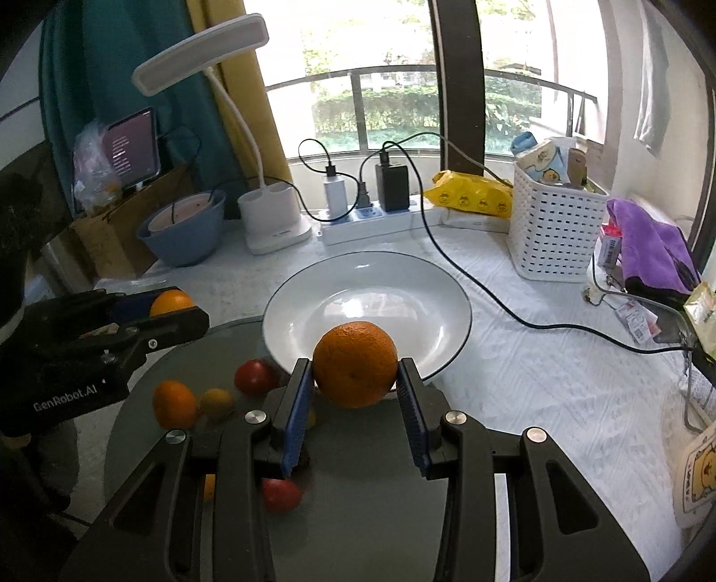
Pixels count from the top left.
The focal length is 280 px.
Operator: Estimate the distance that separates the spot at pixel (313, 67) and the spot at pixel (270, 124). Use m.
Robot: 1.585 m
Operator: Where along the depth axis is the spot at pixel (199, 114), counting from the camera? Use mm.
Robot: 353 mm
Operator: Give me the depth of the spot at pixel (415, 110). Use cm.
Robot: 152.2 cm
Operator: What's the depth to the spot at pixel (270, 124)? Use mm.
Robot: 354 mm
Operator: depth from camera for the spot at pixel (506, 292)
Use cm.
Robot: 26.2 cm
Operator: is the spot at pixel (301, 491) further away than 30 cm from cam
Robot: no
